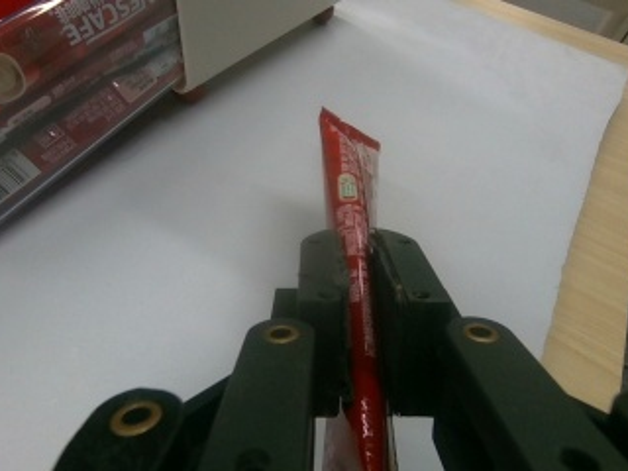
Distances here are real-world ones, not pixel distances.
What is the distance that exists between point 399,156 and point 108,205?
137mm

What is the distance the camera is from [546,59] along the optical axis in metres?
0.30

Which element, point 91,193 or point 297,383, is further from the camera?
point 91,193

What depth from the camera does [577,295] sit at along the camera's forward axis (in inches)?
7.57

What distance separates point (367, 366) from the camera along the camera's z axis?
85 mm

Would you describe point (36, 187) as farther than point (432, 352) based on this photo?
Yes

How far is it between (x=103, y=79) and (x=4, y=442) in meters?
0.12

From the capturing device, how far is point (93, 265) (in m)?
0.16

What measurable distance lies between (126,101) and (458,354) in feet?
0.54

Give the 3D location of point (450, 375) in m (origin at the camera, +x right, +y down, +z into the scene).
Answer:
(0.022, 0.023, 0.069)

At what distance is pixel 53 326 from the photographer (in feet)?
0.46

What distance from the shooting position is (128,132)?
0.659 feet

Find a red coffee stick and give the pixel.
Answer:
[352, 197]

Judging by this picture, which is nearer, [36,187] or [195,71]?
[36,187]

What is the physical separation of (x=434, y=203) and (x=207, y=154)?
10.9 centimetres

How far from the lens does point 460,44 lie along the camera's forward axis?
296 millimetres

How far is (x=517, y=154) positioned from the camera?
0.751ft

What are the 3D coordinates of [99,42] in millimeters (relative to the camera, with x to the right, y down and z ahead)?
(-76, -68, 149)
